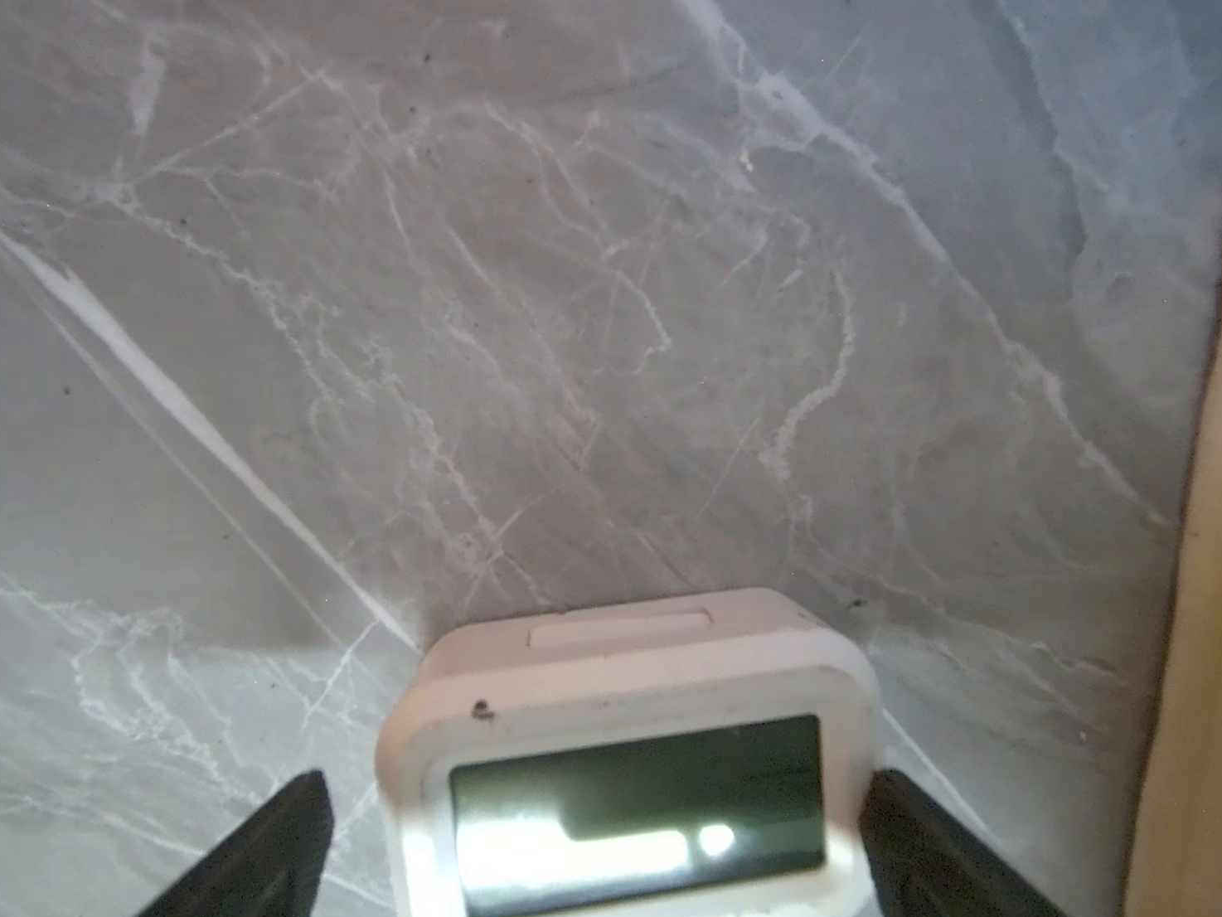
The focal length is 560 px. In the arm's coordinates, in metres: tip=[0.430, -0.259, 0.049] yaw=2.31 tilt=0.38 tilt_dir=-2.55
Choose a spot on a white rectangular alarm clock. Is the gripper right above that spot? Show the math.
White rectangular alarm clock: pixel (632, 817)
Spot straight below the gripper: (601, 796)
Gap right in the picture ≈ 0.006 m
Gap up in the picture ≈ -0.004 m
Picture right, in the arm's axes = (cos(yaw), sin(yaw)) = (cos(2.31), sin(2.31)) = (-0.674, 0.739)
Picture up, in the arm's axes = (-sin(yaw), cos(yaw)) = (-0.739, -0.674)
Move = gap right × picture right + gap up × picture up = 0.006 × (-0.674, 0.739) + (-0.004) × (-0.739, -0.674) = (-0.001, 0.007) m
Goal = tip + move = (0.430, -0.259) + (-0.001, 0.007) = (0.429, -0.252) m
Distance to move = √((-0.001)² + 0.007²) = 0.007 m
Lined up (within 0.02 m)? 0.007 < 0.02, so yes
